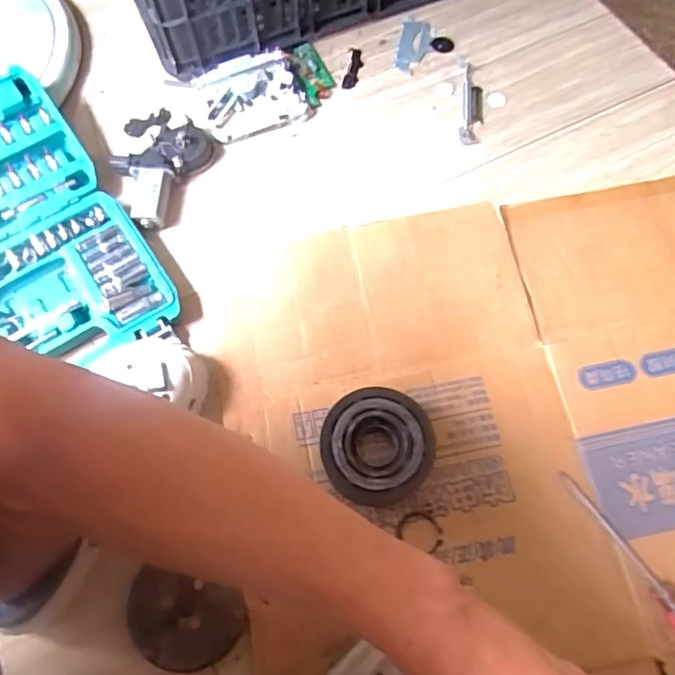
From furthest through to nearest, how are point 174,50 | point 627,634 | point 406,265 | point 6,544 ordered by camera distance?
point 174,50 → point 406,265 → point 627,634 → point 6,544

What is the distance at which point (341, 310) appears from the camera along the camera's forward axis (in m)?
0.59

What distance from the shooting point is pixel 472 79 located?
730 mm

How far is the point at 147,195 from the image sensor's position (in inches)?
25.49

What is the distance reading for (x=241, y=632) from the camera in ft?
1.60

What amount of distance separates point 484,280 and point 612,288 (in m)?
0.13

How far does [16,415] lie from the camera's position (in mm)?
241

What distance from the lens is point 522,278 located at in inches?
23.28

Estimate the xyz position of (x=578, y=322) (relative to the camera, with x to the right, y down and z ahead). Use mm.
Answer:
(242, -15, 578)

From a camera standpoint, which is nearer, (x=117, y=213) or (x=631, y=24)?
(x=117, y=213)

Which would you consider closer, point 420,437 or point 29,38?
point 420,437

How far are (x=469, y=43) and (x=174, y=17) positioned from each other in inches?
14.67

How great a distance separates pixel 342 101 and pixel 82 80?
33.4 centimetres

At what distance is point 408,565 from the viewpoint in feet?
0.99

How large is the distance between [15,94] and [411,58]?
1.568ft

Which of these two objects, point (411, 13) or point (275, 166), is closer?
point (275, 166)

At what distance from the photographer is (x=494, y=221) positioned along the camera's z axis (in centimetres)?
60.3

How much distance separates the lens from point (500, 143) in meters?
0.70

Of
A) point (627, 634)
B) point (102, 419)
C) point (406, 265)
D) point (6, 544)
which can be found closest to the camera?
point (102, 419)

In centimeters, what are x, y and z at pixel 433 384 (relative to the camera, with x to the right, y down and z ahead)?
(9.4, 4.6, 56.5)

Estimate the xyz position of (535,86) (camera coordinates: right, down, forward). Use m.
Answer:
(0.250, -0.318, 0.727)

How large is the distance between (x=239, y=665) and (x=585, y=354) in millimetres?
424

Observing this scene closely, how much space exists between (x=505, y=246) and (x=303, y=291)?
21.5 centimetres
